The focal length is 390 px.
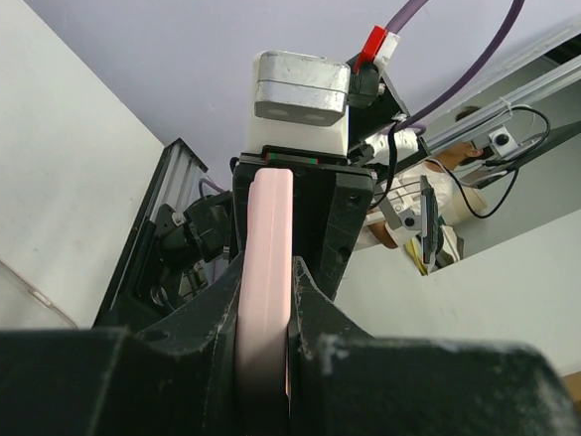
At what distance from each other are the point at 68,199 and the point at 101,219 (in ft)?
0.167

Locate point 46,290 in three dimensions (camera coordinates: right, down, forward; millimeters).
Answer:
(-255, 76, 399)

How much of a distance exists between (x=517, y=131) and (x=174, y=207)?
696 millimetres

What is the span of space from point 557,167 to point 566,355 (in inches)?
58.43

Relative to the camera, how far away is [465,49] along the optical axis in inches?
31.47

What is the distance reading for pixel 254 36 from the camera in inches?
27.86

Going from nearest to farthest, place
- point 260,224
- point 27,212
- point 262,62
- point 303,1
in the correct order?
point 260,224 → point 262,62 → point 27,212 → point 303,1

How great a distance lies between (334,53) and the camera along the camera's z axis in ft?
2.485

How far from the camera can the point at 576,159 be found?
9.373 feet

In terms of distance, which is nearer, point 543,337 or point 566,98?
point 543,337

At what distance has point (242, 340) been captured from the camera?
0.283 ft

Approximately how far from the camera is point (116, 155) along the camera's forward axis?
60.9 centimetres

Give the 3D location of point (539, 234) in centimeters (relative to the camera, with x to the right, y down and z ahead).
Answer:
(162.7, 11.0, 254.9)

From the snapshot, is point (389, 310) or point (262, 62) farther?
point (389, 310)

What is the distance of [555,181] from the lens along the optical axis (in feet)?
9.197

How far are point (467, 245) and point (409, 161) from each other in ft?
8.126

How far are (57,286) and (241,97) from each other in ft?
1.654

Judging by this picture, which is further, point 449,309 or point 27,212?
point 449,309

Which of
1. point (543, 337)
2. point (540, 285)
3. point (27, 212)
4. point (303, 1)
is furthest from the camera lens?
point (540, 285)

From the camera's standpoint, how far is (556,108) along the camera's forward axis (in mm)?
3266

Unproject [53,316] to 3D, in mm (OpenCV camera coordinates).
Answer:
(-243, 101, 393)

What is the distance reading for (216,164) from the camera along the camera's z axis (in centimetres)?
86.2

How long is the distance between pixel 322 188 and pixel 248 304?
5.42 inches
